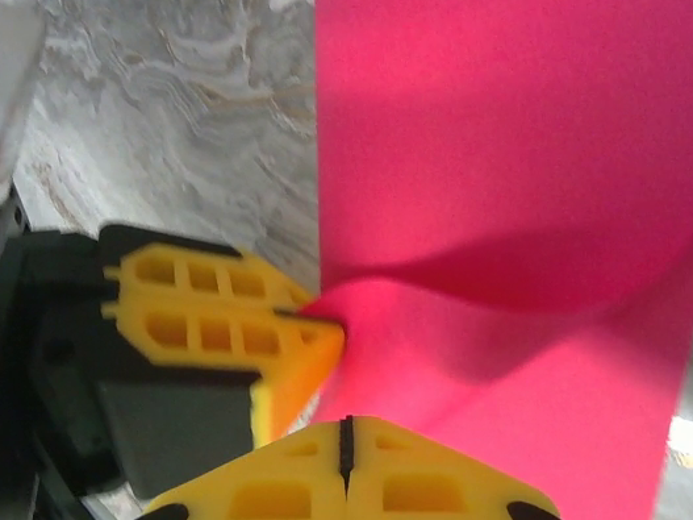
please estimate depth for the spot at pixel (x=487, y=262)
Round it. Answer: Roughly 5in.
In this picture, how far from the camera is the spot at pixel (x=129, y=378)? Round it. Answer: Roughly 4in.
Please tell me the depth of the spot at pixel (x=61, y=162) as seen from the camera. Round it. Answer: Roughly 11in.
I'm checking: the spot at pixel (x=492, y=411) further than 3in from the camera? Answer: Yes.
